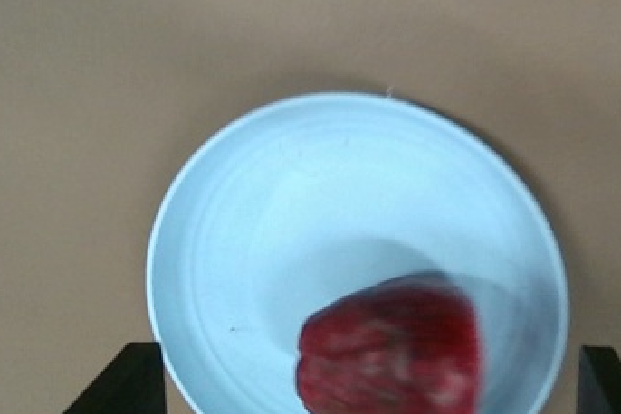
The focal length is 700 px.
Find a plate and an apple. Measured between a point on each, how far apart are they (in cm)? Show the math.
Plate: pixel (283, 205), depth ~ 34.0 cm
Apple: pixel (391, 364), depth ~ 28.9 cm
Difference in the image plane ~ 8.1 cm
Depth difference = 34.0 - 28.9 = 5.1 cm
Total distance = sqrt(difference in the image plane**2 + depth difference**2) = sqrt(8.1**2 + 5.1**2) = 9.6 cm
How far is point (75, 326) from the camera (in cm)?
37.3
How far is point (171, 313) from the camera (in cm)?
34.1
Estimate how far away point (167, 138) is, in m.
0.345
